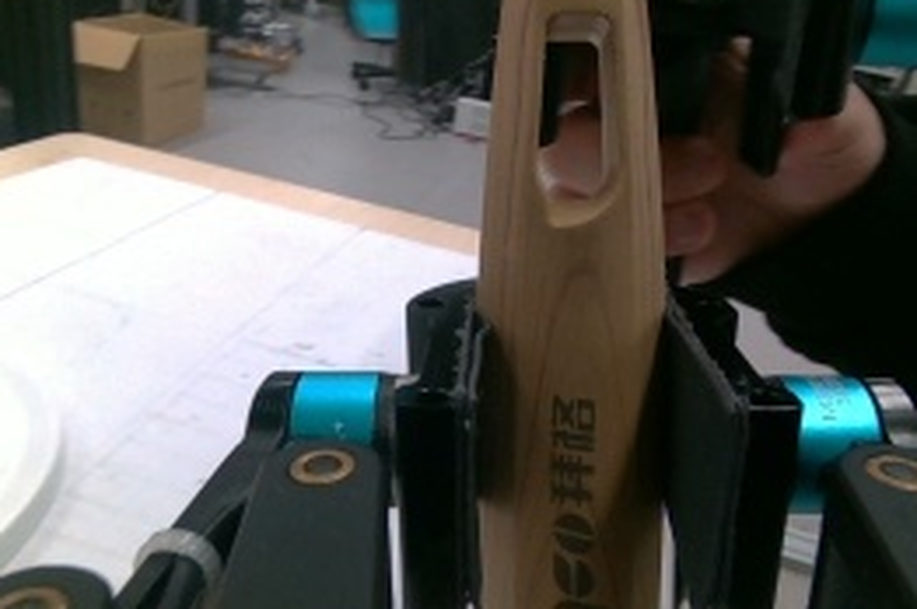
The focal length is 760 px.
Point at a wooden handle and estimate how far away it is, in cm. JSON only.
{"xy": [568, 250], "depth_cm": 7.9}
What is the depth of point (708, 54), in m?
0.182
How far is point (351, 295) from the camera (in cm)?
48.6
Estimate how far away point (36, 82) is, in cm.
126.2
